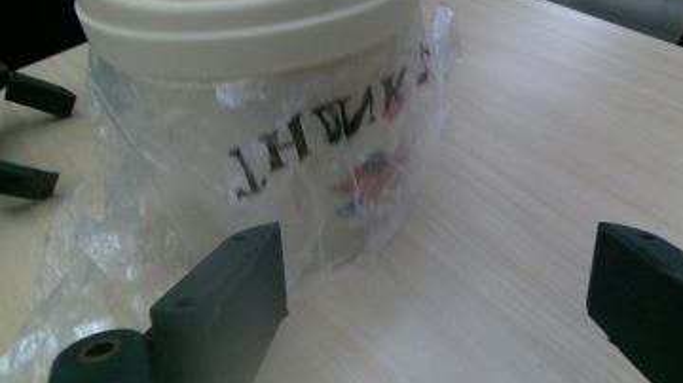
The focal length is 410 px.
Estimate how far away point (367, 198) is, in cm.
20.4
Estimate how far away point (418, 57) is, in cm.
18.4
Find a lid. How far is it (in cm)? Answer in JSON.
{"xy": [164, 35], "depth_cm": 12.8}
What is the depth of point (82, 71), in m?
0.384
